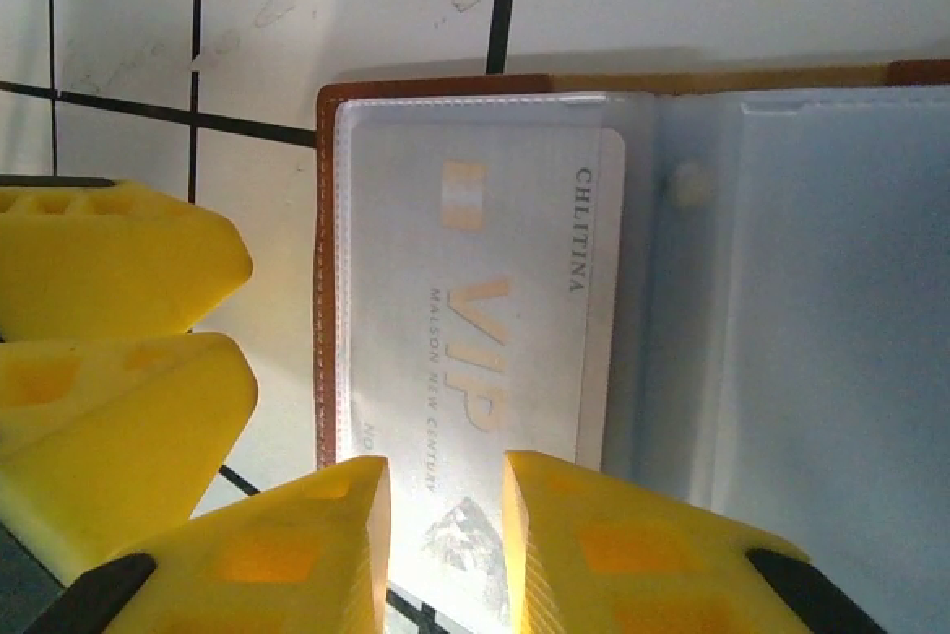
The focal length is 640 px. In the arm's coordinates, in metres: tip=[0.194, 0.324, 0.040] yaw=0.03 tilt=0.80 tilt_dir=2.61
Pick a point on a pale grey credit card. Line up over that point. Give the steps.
Pale grey credit card: pixel (479, 204)
Spot straight below the gripper: (503, 456)
Error right in the image ≈ -0.003 m
Error up in the image ≈ 0.040 m
Image right, in the arm's axes = (cos(yaw), sin(yaw)) = (cos(0.03), sin(0.03)) = (1.000, 0.030)
Image up, in the arm's axes = (-sin(yaw), cos(yaw)) = (-0.030, 1.000)
Move = error right × image right + error up × image up = -0.003 × (1.000, 0.030) + 0.040 × (-0.030, 1.000) = (-0.004, 0.040) m
Goal = tip + move = (0.194, 0.324) + (-0.004, 0.040) = (0.190, 0.364) m
Length of the move = √((-0.004)² + 0.040²) = 0.040 m
Lined up before moving (within 0.02 m)? 0.040 ≥ 0.02, so no
